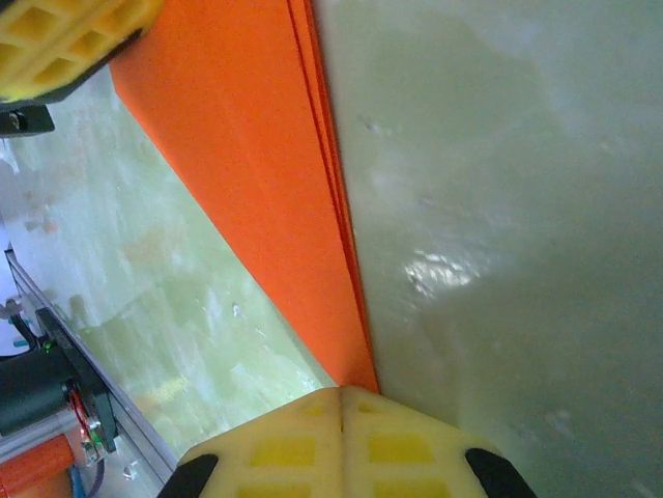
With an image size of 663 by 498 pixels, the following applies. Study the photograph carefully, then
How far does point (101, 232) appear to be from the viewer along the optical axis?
0.668 feet

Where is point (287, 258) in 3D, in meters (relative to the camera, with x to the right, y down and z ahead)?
(-0.011, 0.002, 0.093)

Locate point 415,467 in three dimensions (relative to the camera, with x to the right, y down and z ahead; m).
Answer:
(0.012, 0.032, 0.060)

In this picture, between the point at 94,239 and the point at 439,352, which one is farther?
the point at 94,239

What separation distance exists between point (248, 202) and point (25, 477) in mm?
802

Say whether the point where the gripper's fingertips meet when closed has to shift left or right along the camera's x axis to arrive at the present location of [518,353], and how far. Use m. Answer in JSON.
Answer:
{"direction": "right", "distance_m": 0.026}

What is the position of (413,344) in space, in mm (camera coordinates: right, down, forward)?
(15, 18, 76)

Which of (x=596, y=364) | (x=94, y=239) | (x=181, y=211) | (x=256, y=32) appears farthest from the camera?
(x=94, y=239)

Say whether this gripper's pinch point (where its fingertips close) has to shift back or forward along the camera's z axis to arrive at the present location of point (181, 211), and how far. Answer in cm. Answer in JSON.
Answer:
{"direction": "forward", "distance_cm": 3.7}

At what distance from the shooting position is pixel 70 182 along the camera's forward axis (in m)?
0.219

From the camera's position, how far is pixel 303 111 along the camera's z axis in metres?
0.075

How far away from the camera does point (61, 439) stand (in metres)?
0.672

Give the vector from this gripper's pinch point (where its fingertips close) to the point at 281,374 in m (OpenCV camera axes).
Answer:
(-0.017, -0.001, 0.021)

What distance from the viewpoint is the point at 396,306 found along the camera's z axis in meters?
0.076

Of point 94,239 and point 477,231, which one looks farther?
point 94,239

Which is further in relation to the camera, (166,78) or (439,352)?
(166,78)

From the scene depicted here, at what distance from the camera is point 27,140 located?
0.271 metres

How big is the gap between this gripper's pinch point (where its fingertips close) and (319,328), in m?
0.019

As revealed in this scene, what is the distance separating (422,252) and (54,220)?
298 millimetres

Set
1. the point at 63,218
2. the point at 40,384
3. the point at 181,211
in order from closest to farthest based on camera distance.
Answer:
the point at 181,211
the point at 63,218
the point at 40,384

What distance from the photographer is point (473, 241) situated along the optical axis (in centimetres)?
6.1

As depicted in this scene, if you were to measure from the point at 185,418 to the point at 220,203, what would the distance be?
0.419 ft

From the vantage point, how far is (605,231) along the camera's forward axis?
0.049m

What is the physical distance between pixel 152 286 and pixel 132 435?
7.46 inches

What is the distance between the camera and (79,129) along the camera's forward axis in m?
0.183

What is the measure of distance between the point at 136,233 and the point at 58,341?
0.294 m

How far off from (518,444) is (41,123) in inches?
6.45
